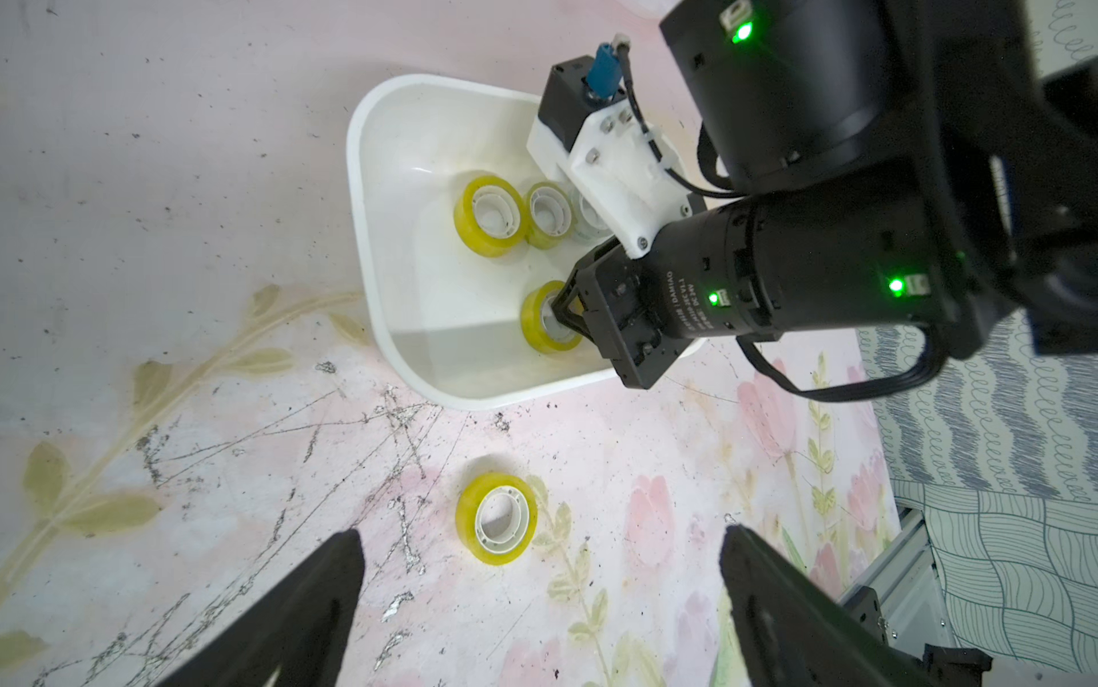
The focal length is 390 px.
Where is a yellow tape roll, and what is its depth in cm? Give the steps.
Position in the image: (497, 542)
Edges: (456, 511), (535, 527)
Size in the image = √((535 − 456)² + (527 − 511)²) = 81 px
Real size ≈ 5.1 cm
Distance from the camera = focal length × real size ÷ size in the image = 390 × 5.1 ÷ 81 = 24.6 cm
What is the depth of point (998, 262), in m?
0.110
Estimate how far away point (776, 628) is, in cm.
8.0
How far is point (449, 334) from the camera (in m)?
0.251
